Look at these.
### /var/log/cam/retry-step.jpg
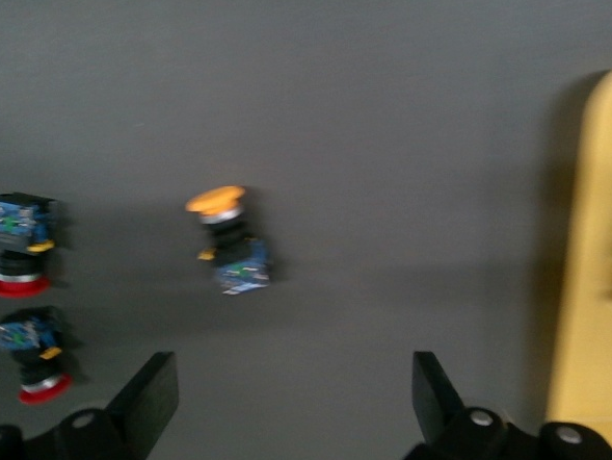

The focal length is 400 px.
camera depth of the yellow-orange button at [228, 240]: 30.2 centimeters
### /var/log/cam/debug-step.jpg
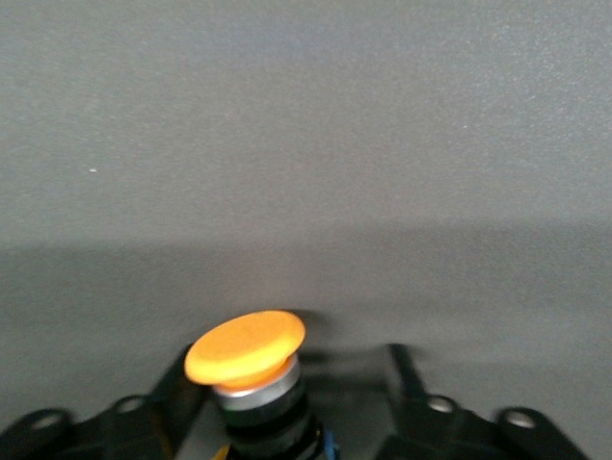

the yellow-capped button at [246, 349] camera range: 12.9 centimeters
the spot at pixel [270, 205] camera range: 14.3 centimeters
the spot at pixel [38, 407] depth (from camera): 15.6 centimeters
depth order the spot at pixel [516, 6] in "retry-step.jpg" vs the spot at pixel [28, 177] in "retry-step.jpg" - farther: the spot at pixel [28, 177] in "retry-step.jpg"
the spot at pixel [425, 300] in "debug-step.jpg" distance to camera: 14.6 centimeters
